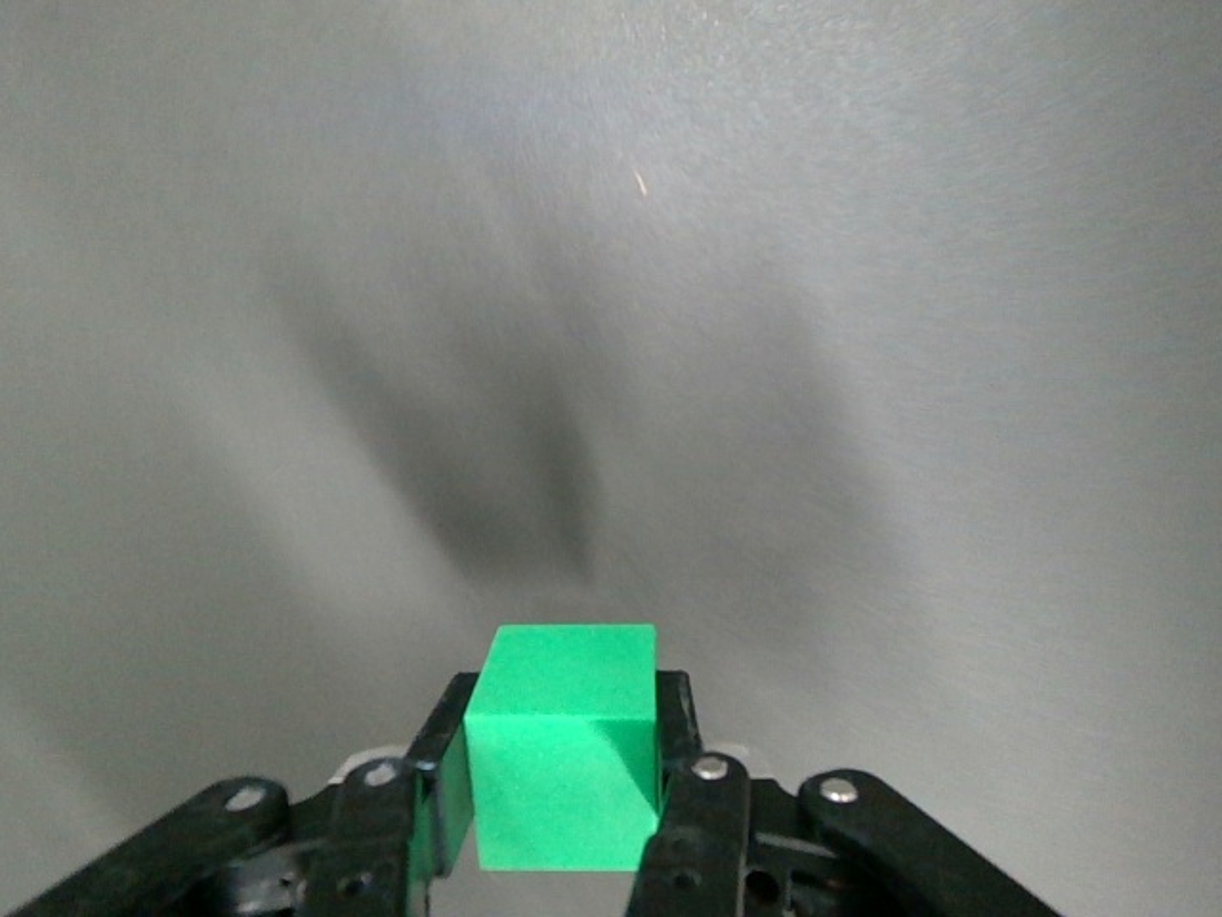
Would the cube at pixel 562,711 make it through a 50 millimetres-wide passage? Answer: Yes.
